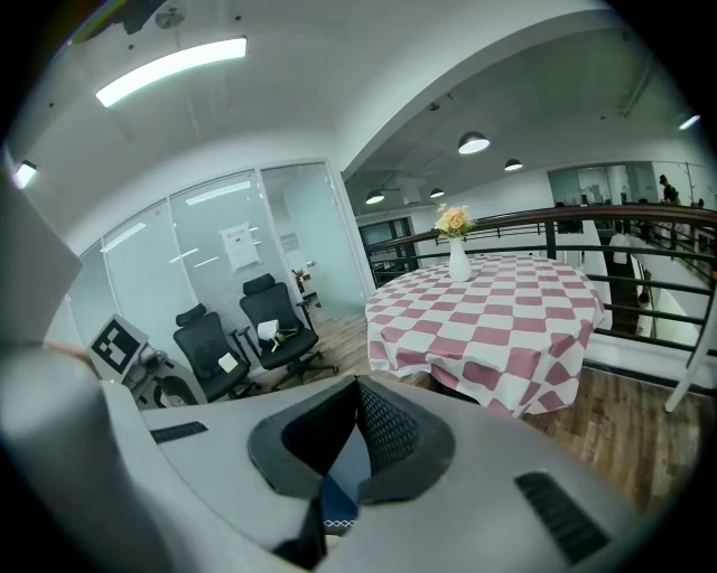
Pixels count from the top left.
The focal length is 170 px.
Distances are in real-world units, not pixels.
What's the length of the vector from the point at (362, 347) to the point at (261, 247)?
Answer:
About 1.60 m, straight-line.
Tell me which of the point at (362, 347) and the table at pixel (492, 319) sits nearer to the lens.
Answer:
The table at pixel (492, 319).
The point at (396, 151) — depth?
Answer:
3.57 m, roughly.
